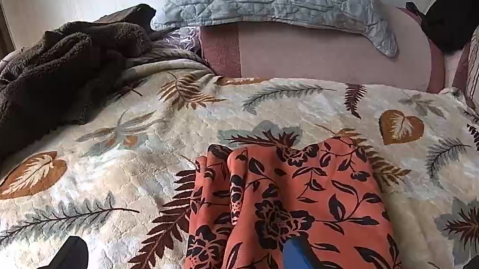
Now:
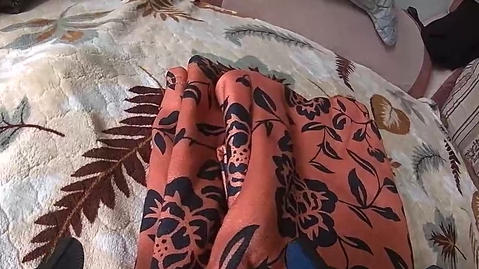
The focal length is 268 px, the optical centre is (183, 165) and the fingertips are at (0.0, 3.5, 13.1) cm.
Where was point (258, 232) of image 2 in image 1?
[242, 246]
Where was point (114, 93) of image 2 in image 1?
[166, 179]
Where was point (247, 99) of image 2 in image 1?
[242, 170]
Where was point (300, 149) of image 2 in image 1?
[290, 191]
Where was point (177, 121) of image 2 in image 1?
[202, 193]
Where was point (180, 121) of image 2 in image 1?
[203, 193]
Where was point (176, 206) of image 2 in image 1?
[201, 240]
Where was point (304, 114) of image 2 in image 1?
[294, 164]
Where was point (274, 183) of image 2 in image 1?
[254, 219]
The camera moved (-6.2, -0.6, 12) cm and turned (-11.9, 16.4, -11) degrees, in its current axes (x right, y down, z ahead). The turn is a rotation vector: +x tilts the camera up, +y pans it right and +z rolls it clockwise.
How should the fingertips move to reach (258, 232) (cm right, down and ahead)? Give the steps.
Same point in image 1: (242, 246)
Lens distortion: small
Corrected for the turn = (242, 246) rotated by (11.9, -16.4, 11) degrees = (153, 189)
Parallax in x = 153 - 258 = -105 px
Pixels from centre = 153 - 183 = -30 px
Depth = (focal length * move right - pixels from centre * move ahead) / parallax = (268 * (-6.2) - (-30) * 12) / (-105) = (-1661.6 - (-360)) / (-105) = -1301.6 / (-105) = 12.4 cm
Right of the camera: about 3.7 cm
Down from the camera: about 3.2 cm
From the fingertips = (right, down, depth) - fingertips = (3.7, 3.2, 12.4) - (0.0, 3.5, 13.1) = (3.7, -0.3, -0.7) cm
Is that point where the fingertips would close? maybe
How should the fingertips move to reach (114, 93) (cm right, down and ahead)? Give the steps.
Same point in image 1: (166, 179)
Lens distortion: too large to triangulate
Depth: about 23.2 cm
Right of the camera: about -6.3 cm
Down from the camera: about -6.6 cm
From the fingertips = (right, down, depth) - fingertips = (-6.3, -6.6, 23.2) - (0.0, 3.5, 13.1) = (-6.3, -10.1, 10.1) cm
Is that point where the fingertips would close? no
